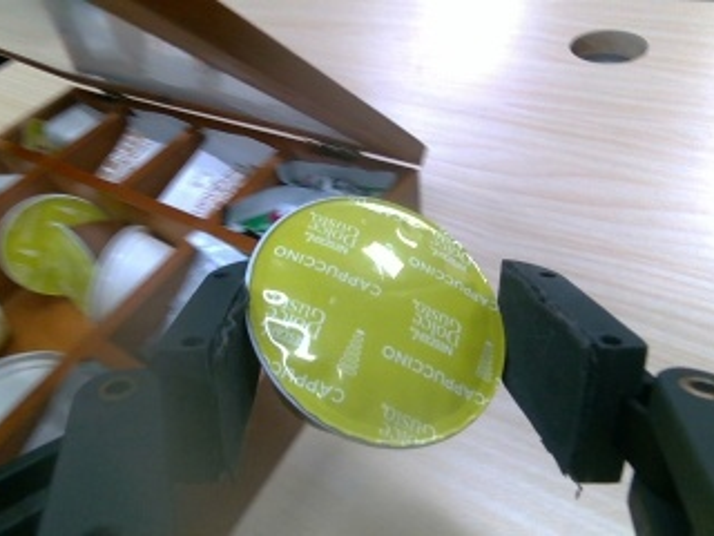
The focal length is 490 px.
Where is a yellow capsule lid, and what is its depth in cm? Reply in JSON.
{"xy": [375, 324], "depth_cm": 8.6}
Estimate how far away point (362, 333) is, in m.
0.085
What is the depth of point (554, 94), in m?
0.313
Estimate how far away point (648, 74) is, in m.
0.310
